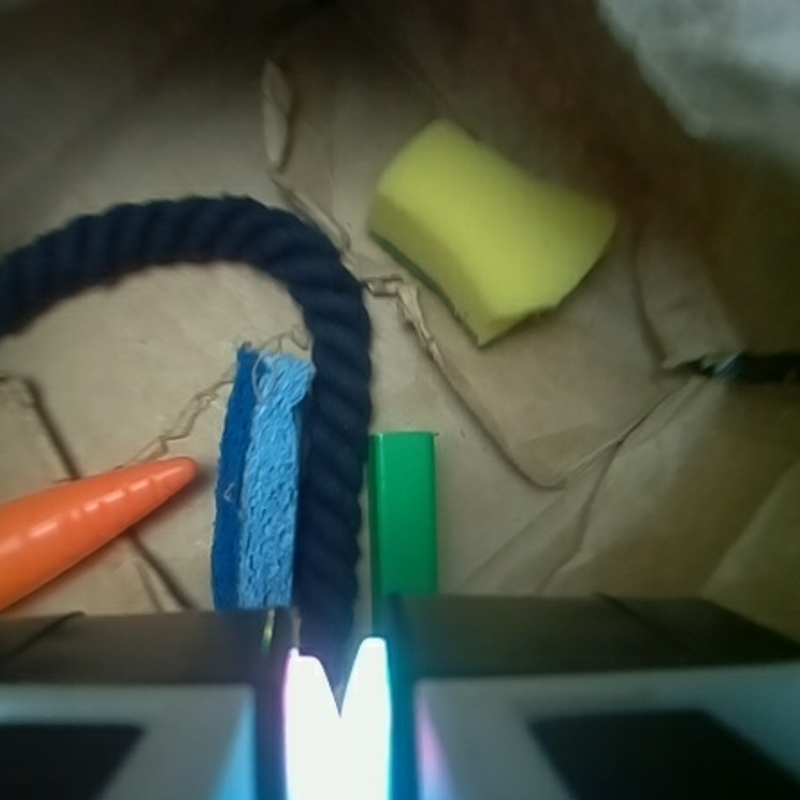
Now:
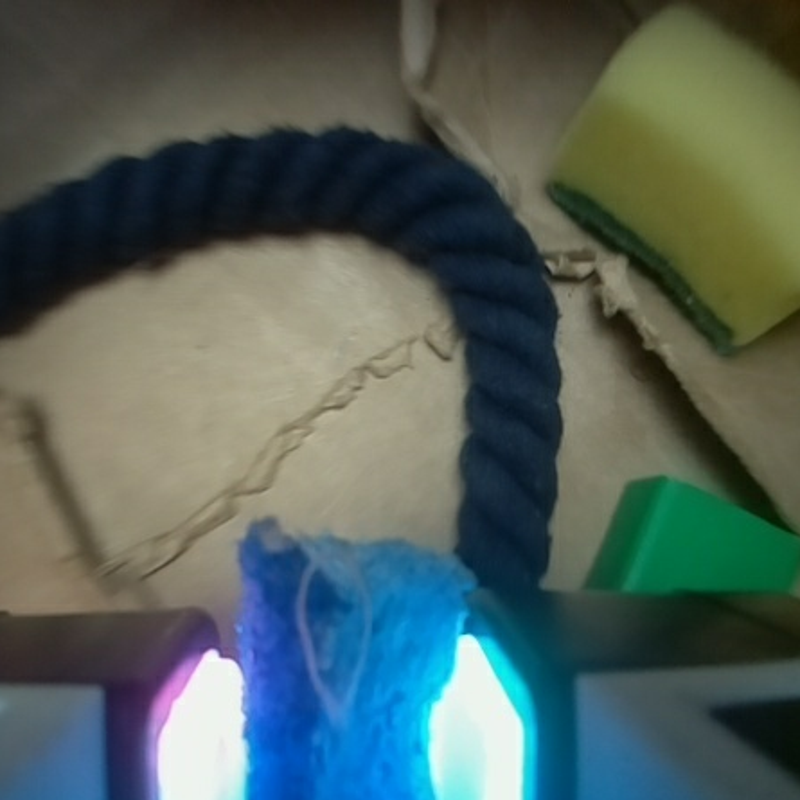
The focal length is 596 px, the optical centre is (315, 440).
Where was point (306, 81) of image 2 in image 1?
[208, 153]
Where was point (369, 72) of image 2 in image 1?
[252, 146]
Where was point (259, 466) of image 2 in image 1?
[182, 420]
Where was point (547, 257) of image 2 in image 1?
[368, 282]
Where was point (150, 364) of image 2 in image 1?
[109, 353]
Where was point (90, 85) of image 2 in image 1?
[58, 160]
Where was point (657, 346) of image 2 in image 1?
[428, 345]
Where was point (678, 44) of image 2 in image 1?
[434, 151]
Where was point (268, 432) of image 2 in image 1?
[188, 398]
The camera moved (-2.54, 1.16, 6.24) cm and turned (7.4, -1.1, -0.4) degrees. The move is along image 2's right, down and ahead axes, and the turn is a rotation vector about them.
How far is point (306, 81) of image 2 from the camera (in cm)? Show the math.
Match in image 1: (208, 153)
Lens distortion: too large to triangulate
Depth ≈ 11.7 cm
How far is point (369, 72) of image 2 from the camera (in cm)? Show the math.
Match in image 1: (252, 146)
Lens distortion: too large to triangulate
Depth ≈ 11.7 cm
